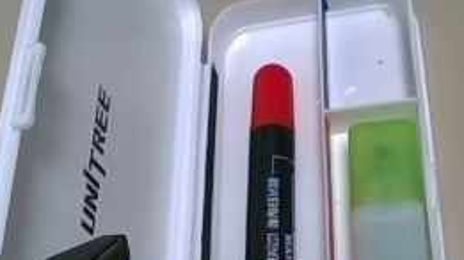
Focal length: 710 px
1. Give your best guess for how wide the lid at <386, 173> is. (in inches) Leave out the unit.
1.0
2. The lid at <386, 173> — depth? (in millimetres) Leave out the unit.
253
